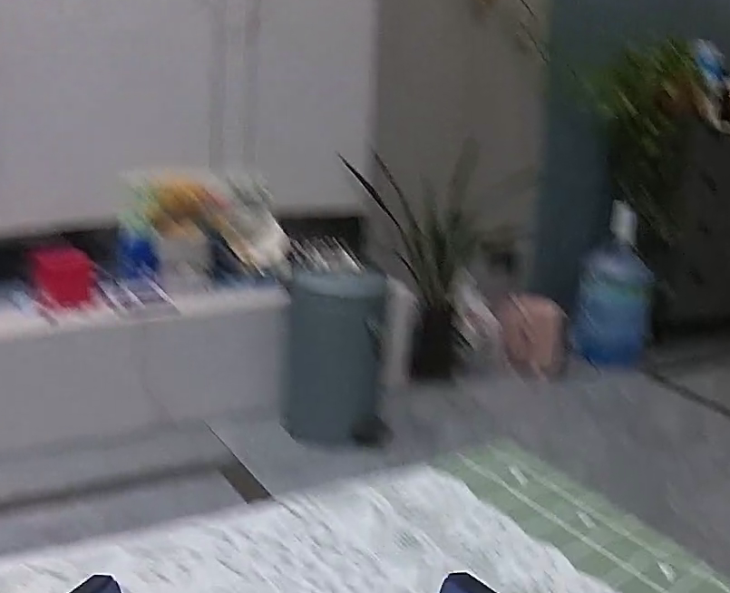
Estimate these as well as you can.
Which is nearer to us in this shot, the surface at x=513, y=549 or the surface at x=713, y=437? the surface at x=513, y=549
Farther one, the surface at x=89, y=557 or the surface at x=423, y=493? the surface at x=423, y=493
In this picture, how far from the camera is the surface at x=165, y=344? 1.582 m
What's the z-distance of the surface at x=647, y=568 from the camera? 0.535 m
